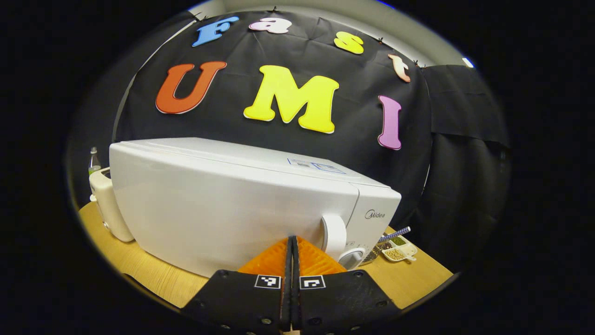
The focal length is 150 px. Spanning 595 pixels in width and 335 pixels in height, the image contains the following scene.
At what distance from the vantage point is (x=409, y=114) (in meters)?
0.552

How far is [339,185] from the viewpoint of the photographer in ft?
0.417

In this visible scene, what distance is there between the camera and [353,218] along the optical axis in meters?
0.132

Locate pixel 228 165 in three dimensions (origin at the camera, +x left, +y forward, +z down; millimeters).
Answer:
(54, 113, -4)

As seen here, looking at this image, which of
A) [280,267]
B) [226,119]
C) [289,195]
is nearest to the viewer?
[280,267]

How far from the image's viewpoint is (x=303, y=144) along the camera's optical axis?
0.519 meters

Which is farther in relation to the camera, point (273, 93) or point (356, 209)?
point (273, 93)

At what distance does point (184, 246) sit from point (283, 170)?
15.0 cm

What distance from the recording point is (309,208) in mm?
121

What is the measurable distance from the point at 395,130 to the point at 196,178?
730 mm

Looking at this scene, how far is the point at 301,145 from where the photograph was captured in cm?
51.8

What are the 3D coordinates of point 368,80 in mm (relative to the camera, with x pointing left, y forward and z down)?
(-342, 512, -468)

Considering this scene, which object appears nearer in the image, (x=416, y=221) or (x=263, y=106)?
(x=263, y=106)

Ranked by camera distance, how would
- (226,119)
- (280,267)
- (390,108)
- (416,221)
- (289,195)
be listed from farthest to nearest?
(416,221)
(390,108)
(226,119)
(289,195)
(280,267)

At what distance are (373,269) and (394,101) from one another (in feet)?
2.528

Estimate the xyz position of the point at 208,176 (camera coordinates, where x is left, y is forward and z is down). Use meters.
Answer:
(0.066, 0.100, 0.006)

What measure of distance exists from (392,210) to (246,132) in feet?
1.575

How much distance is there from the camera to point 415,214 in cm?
63.6

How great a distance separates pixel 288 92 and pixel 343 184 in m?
0.490

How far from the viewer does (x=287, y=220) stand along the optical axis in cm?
12.0

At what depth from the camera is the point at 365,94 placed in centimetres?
52.0

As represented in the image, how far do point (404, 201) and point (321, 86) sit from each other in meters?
0.751

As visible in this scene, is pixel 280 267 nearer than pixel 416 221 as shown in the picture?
Yes
